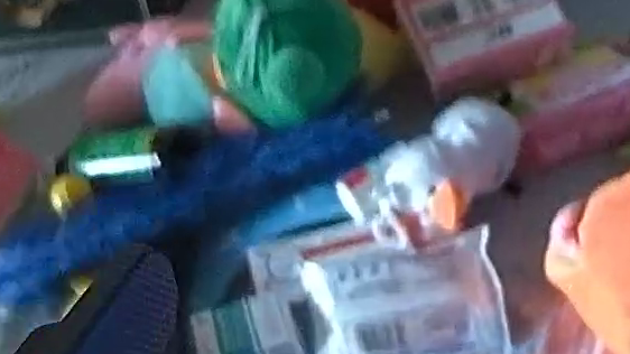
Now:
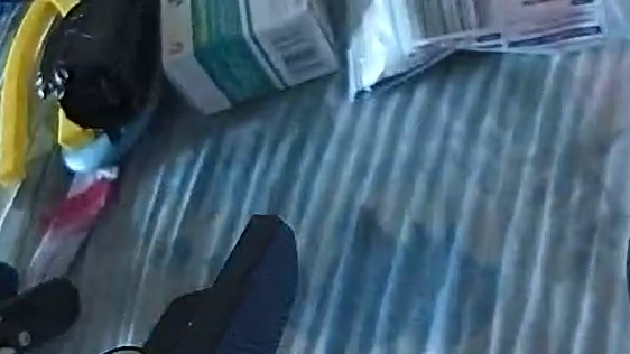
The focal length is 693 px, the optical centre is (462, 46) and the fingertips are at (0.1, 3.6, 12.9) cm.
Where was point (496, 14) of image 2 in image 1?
[409, 337]
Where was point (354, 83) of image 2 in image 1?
out of view
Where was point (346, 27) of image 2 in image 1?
[315, 343]
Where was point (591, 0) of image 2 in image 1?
[468, 328]
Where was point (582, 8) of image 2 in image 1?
[462, 333]
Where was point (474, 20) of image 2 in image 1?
[396, 342]
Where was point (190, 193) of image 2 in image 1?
out of view
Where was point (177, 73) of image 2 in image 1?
out of view
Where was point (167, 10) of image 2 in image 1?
[197, 326]
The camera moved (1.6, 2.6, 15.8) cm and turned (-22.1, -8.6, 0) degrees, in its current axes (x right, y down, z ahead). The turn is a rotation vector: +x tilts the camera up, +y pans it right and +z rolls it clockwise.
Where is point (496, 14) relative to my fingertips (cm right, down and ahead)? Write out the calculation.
Same point in image 1: (409, 337)
Lens distortion: too large to triangulate
Depth ≈ 22.8 cm
Right of the camera = (x − centre x) × depth / focal length = (496 − 462) × 22.8 / 693 = 1.1 cm
Down from the camera = (y − centre y) × depth / focal length = (14 − 46) × 22.8 / 693 = -1.1 cm
From the fingertips = (right, down, depth) − fingertips = (1.1, -1.1, 22.8) − (0.1, 3.6, 12.9) = (1.0, -4.7, 9.9) cm
Between the fingers? no
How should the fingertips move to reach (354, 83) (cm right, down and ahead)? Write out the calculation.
Same point in image 1: out of view, so can't triangulate
Depth ≈ 24.2 cm
Right of the camera = (x − centre x) × depth / focal length = (354 − 462) × 24.2 / 693 = -3.8 cm
Down from the camera = (y − centre y) × depth / focal length = (83 − 46) × 24.2 / 693 = 1.3 cm
From the fingertips = (right, down, depth) − fingertips = (-3.8, 1.3, 24.2) − (0.1, 3.6, 12.9) = (-3.9, -2.3, 11.3) cm
Between the fingers? no
